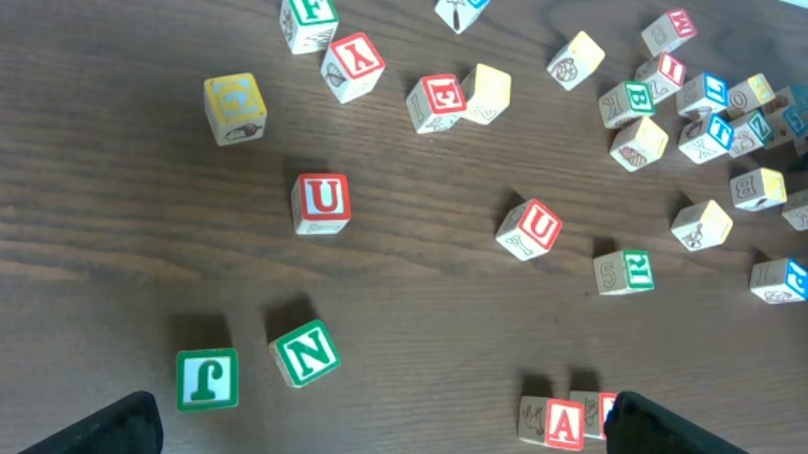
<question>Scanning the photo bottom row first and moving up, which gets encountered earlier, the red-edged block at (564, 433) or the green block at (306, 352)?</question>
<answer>The red-edged block</answer>
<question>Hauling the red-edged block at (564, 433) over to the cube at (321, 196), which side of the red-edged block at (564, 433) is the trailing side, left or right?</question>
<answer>Right</answer>
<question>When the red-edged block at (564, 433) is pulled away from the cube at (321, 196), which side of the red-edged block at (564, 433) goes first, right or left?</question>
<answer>Right</answer>
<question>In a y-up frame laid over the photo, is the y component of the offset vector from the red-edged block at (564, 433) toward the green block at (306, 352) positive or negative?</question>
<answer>Positive</answer>
